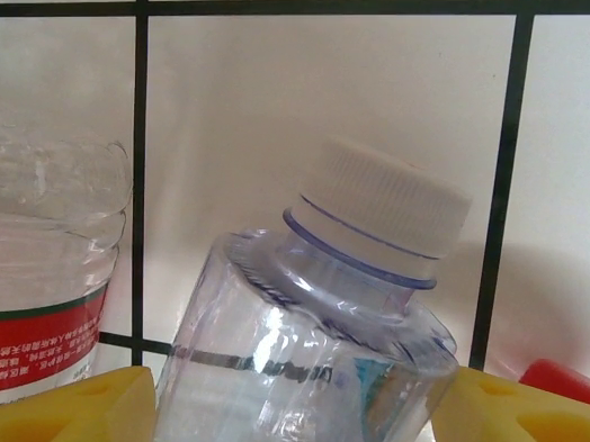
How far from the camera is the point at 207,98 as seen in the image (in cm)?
12.3

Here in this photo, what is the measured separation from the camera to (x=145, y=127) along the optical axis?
5.04 inches

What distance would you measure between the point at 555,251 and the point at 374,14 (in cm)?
7.3

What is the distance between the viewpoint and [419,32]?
10.9 centimetres

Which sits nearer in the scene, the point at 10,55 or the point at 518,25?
the point at 518,25

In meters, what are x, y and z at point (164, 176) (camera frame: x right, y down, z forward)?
(-0.038, -0.013, 0.129)

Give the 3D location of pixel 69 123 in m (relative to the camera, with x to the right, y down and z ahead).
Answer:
(-0.068, -0.030, 0.133)

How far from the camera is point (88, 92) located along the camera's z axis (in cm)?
13.0

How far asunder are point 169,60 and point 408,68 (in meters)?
0.065

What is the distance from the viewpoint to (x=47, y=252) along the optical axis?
0.098 meters

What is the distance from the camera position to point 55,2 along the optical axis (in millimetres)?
129

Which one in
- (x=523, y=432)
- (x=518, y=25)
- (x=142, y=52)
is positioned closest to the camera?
(x=523, y=432)

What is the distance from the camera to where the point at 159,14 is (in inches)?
4.83

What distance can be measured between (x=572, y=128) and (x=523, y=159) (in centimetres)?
1.2

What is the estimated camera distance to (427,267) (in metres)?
0.116

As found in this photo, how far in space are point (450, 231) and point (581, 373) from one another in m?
0.048

